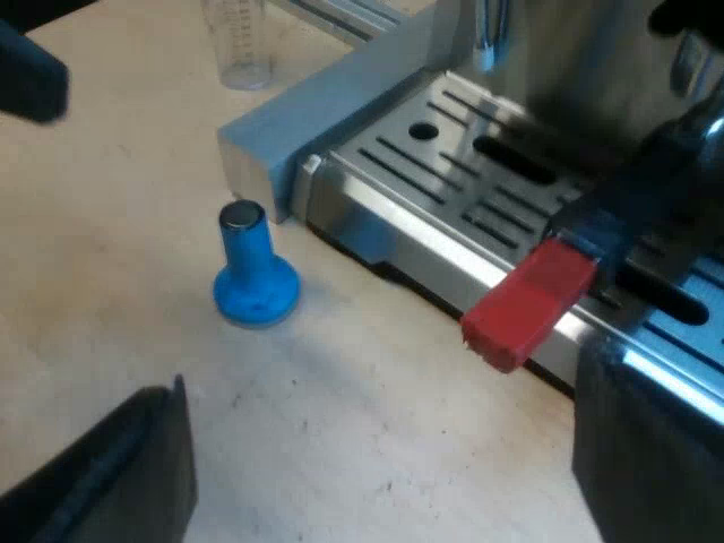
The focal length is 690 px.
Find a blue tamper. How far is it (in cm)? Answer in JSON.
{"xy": [255, 277], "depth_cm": 40.5}
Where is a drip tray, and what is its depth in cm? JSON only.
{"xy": [474, 170], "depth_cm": 43.8}
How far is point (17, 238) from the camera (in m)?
0.471
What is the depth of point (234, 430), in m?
0.378
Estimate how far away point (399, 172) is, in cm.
43.2
